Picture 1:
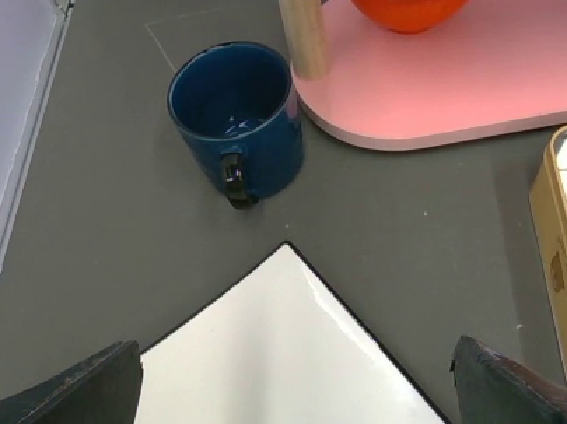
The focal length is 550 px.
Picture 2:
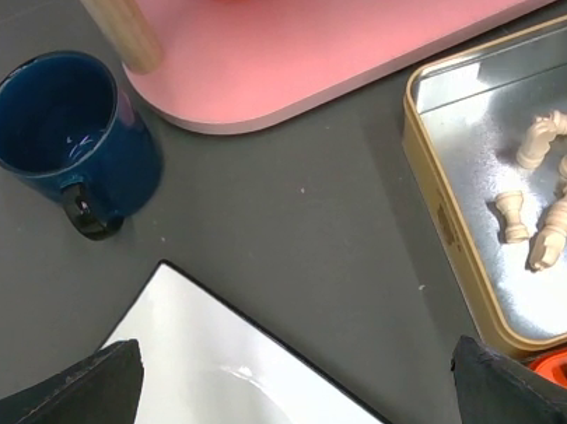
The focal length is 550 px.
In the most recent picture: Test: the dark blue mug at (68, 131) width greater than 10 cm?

no

